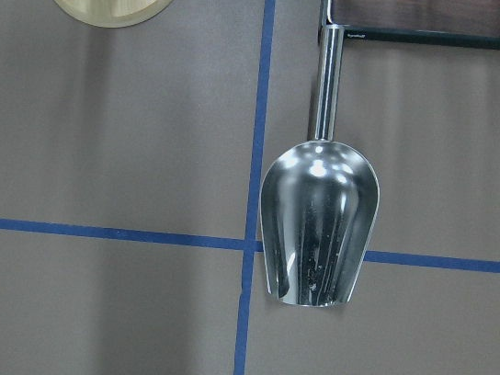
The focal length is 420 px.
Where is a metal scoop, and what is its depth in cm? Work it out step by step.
Location: (321, 189)
Edges: (281, 155), (376, 182)
Size in the image = sqrt((376 - 281)**2 + (182 - 155)**2) = 99 px
Actual size ~ 8.1 cm
Distance from the camera = focal length * actual size / size in the image = 420 * 8.1 / 99 = 34.4 cm
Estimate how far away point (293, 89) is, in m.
0.40
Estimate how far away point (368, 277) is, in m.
0.39
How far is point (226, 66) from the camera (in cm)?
40.8
